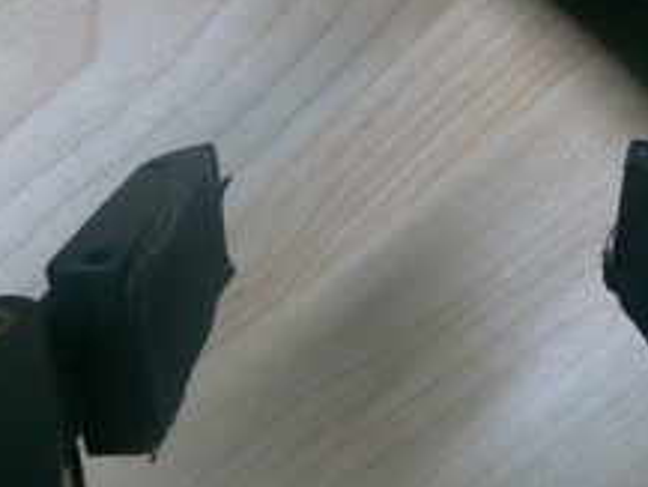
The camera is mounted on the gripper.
Prompt: From this vantage point, how far off is the surface at (637, 88)? A rough figure will do.
Response: 149 mm.

Prompt: From the camera's point of view, is the surface at (85, 309) more than 150 mm away? (yes/no)
Response: No.

Prompt: How far are the surface at (518, 153) and the surface at (195, 129) from each other? A rough figure will do.
Response: 75 mm.

Prompt: In this image, is the surface at (518, 153) over 70 mm away from the camera? (yes/no)
Response: Yes.

Prompt: At what distance from the camera does the surface at (195, 129) appear? A rough figure will do.
Response: 151 mm.

Prompt: Camera-to-surface at (204, 458) range? A rough figure will do.
Response: 142 mm.

